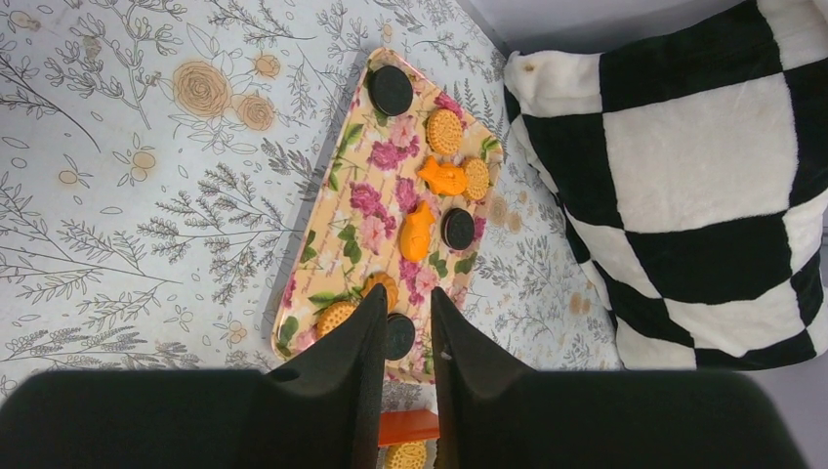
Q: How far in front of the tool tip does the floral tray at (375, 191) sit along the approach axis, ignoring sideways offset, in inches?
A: Approximately 8.4 inches
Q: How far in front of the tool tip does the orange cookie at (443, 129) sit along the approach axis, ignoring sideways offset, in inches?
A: Approximately 11.5 inches
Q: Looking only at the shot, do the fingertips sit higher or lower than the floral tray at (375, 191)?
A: Lower
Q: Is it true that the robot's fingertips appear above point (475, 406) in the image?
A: Yes
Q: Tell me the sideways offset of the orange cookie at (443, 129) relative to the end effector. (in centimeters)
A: Right: 3.1 centimeters
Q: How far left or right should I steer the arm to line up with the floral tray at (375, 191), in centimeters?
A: Left: 3.7 centimeters
